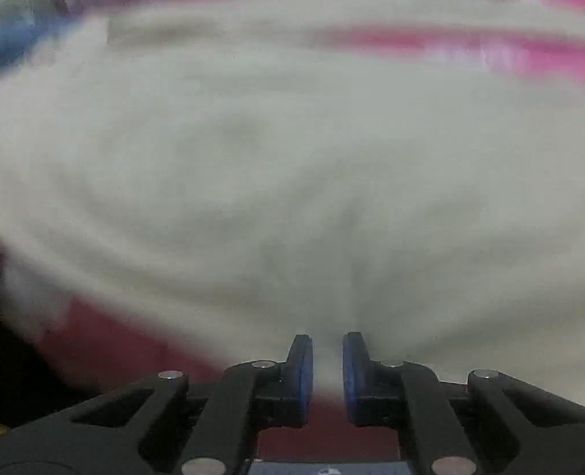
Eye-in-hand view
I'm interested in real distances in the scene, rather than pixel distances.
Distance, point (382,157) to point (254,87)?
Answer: 108 mm
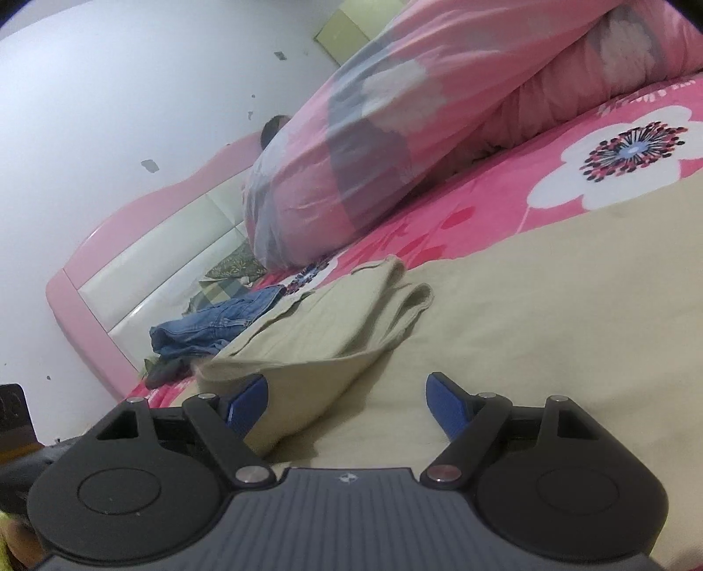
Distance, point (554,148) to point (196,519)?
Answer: 492 mm
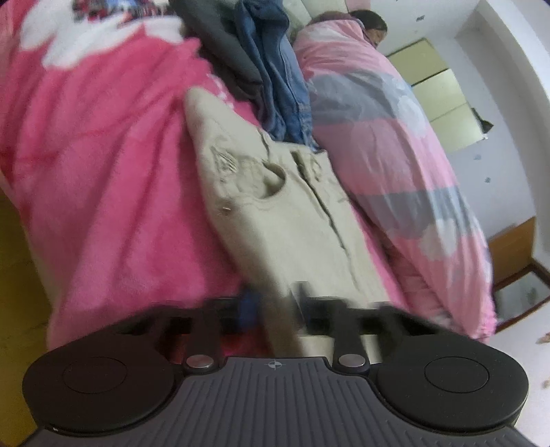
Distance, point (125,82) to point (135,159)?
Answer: 69 mm
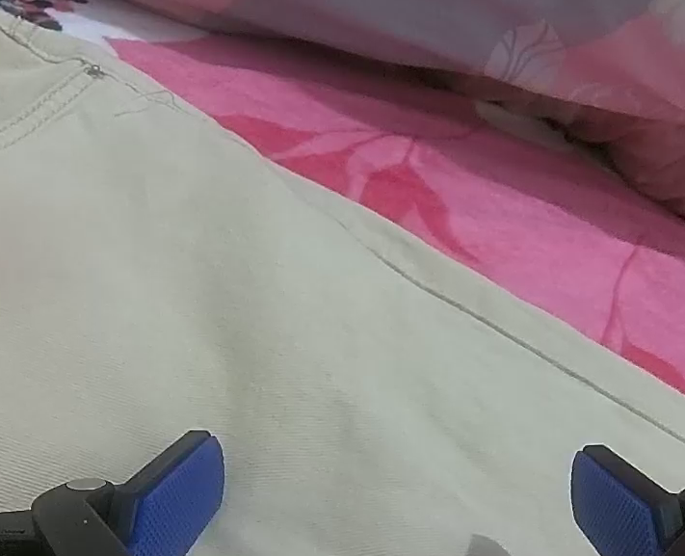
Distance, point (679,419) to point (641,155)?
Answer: 276 mm
